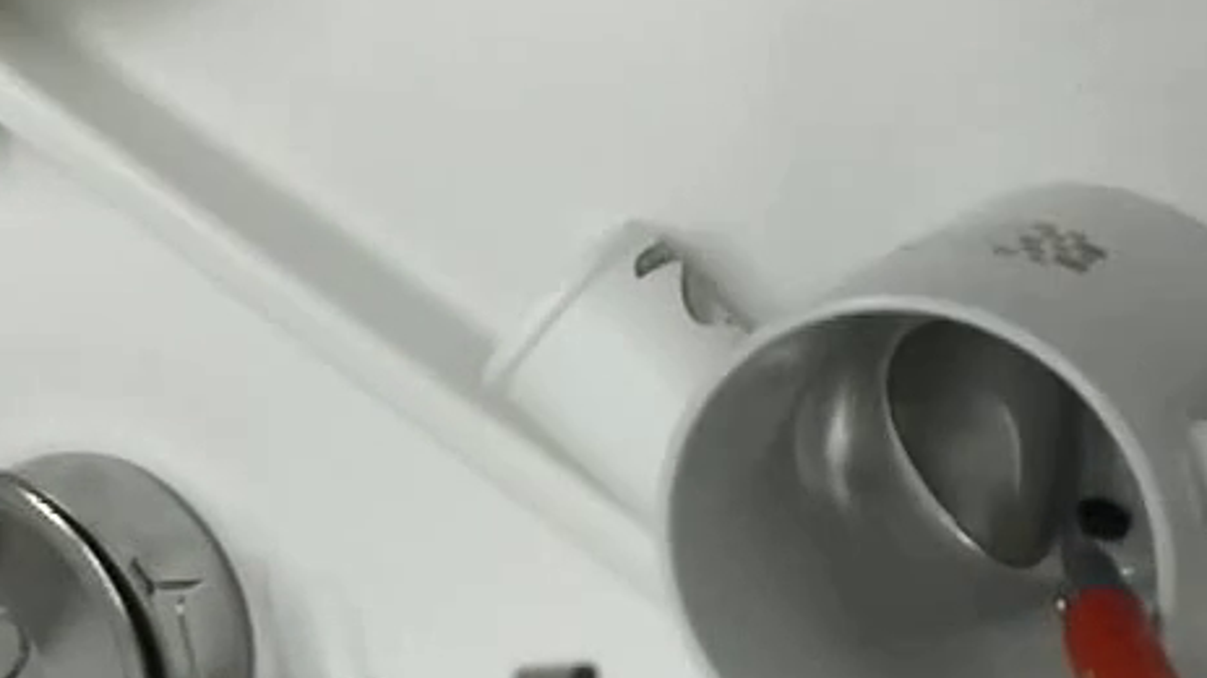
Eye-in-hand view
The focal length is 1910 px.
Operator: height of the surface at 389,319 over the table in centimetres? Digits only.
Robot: 1.5
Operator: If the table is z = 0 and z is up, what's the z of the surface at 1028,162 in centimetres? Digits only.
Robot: 0.0
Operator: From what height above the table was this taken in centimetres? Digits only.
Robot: 35.1
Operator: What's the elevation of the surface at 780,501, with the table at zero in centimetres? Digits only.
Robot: 5.3
